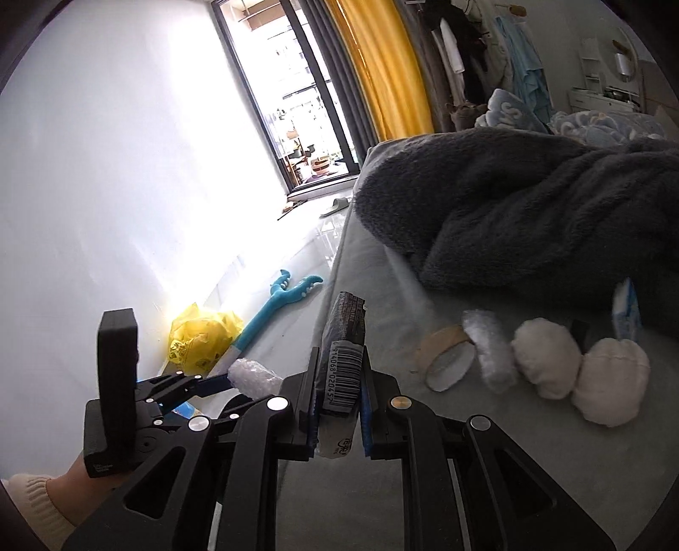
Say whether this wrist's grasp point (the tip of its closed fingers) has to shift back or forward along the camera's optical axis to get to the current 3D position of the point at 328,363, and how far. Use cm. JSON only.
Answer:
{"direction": "back", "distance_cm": 3.1}

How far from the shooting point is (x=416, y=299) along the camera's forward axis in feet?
0.850

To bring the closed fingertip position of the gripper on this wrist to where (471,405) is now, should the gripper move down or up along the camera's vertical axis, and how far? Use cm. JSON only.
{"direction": "down", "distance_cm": 5.2}

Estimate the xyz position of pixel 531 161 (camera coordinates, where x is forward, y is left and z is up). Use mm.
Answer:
(201, -206, 134)

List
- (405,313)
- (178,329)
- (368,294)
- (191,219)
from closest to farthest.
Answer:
(405,313) → (368,294) → (178,329) → (191,219)

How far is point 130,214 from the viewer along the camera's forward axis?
796 millimetres

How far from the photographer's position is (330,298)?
334 mm

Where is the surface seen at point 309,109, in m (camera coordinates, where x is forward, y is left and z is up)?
(2.442, 0.348, 1.979)

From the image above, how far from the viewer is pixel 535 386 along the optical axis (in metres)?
0.150

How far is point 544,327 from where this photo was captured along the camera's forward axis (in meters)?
0.145

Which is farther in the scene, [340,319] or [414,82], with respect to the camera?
[414,82]

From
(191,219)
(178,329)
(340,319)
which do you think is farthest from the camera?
(191,219)

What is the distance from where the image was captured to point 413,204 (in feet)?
0.822

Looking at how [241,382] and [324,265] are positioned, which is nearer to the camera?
[241,382]

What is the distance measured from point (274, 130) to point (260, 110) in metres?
0.243

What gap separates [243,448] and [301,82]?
2855 millimetres

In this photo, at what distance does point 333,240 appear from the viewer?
1.416 metres

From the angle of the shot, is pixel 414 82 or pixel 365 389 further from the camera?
pixel 414 82

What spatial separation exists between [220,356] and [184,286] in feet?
1.333

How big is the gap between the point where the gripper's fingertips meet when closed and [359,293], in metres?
0.186

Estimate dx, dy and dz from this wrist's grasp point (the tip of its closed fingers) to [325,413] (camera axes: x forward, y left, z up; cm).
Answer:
(-3.8, 0.7, -1.2)

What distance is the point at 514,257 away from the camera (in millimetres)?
173

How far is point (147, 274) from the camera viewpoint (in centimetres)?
87.5

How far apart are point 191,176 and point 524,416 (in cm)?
154.3

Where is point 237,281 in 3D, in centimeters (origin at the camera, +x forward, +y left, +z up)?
(142.5, 58.8, 2.6)

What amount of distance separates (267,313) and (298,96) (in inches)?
97.70

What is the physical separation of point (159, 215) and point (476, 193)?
1226 millimetres
